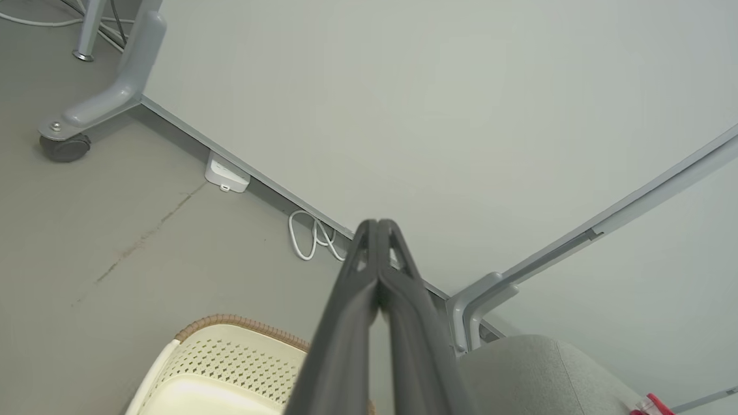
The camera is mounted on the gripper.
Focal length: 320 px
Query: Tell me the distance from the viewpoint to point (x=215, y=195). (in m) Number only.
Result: 0.722
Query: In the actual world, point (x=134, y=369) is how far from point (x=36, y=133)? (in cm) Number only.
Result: 44.8
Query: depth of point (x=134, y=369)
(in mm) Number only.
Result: 442
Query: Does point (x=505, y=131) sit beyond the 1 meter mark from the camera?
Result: Nope.
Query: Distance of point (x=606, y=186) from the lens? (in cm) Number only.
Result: 68.2
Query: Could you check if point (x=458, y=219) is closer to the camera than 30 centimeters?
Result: Nope.
